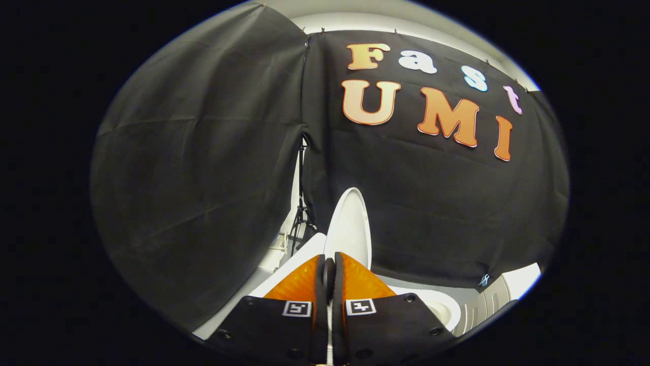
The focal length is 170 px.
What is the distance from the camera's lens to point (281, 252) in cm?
118.6

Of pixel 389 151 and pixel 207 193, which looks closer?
pixel 207 193

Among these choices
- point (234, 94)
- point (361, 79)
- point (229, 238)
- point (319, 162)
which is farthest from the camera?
point (319, 162)

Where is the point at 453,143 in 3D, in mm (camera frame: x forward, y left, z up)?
(707, -689, 296)

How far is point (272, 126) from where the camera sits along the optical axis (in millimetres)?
819

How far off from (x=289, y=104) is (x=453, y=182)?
1123 mm

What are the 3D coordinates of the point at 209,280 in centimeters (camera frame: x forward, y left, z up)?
(49.4, 54.7, -47.6)

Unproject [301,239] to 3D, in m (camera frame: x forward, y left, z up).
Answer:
(1.466, 0.262, -0.529)

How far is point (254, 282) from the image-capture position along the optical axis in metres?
0.840

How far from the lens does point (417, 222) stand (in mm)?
915

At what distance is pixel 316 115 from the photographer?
40.29 inches

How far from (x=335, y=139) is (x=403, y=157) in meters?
0.446

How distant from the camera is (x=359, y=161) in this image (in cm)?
98.7

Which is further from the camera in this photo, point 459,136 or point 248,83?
point 459,136

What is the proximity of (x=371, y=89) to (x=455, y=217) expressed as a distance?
3.396 ft

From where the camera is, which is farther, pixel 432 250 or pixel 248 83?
pixel 432 250

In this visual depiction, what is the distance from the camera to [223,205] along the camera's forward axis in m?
0.600

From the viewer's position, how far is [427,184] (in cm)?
83.5

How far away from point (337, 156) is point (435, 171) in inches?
24.11

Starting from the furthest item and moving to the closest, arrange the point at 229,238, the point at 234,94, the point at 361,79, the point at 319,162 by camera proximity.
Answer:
the point at 319,162
the point at 361,79
the point at 229,238
the point at 234,94

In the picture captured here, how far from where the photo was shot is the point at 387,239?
40.60 inches

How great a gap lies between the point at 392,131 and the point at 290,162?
68.5 centimetres

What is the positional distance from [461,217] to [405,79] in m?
1.025
